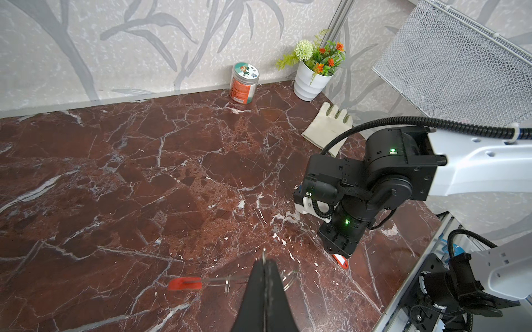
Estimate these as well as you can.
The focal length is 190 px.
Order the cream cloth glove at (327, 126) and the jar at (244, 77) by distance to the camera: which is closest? The jar
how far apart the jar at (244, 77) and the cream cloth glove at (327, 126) Around 33.3 cm
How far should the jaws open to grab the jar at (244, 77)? Around 7.8 cm
